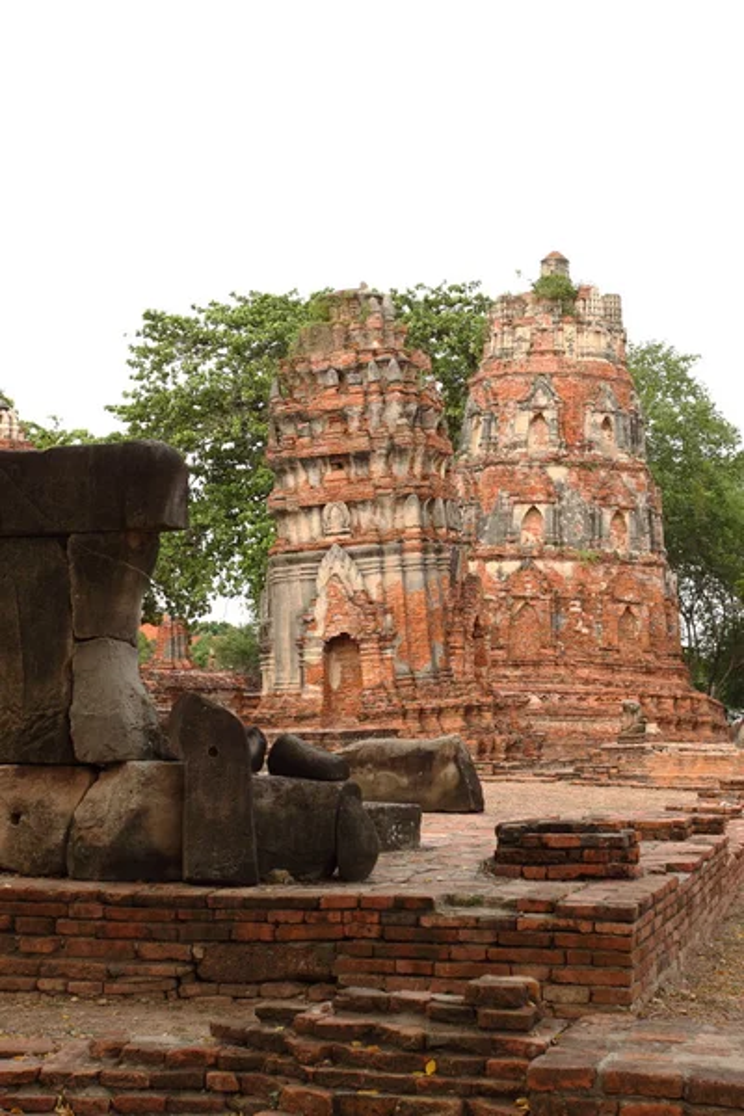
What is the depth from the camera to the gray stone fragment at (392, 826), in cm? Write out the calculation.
Edge pixels: (364, 808), (420, 809)
Physical size parallel to the image plane: about 31.6 cm
Apparent size = sqrt((420 - 364)^2 + (809 - 808)^2) = 56 px
Focal length: about 1690 px
Depth = focal length * physical size / apparent size = 1690 * 31.6 / 56 = 953.6 cm
